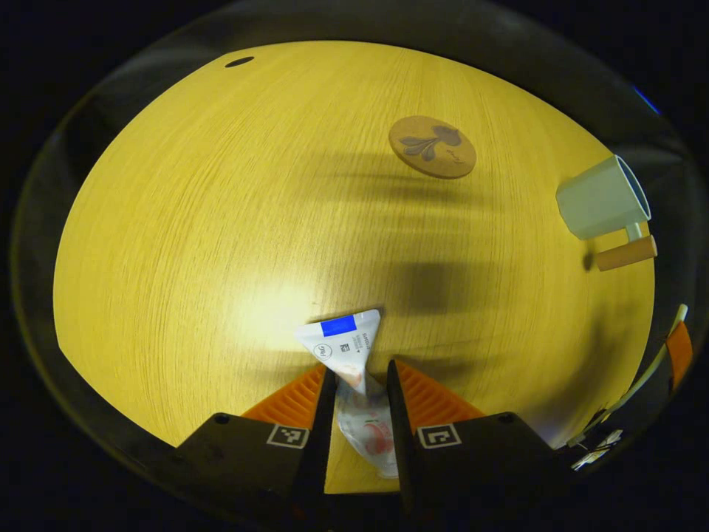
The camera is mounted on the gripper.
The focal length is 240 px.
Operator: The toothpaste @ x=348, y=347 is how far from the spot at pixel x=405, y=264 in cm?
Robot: Approximately 7.6 cm
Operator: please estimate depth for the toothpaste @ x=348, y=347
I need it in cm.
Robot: Approximately 13.0 cm
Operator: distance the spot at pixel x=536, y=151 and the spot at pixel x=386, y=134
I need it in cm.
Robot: Approximately 22.2 cm
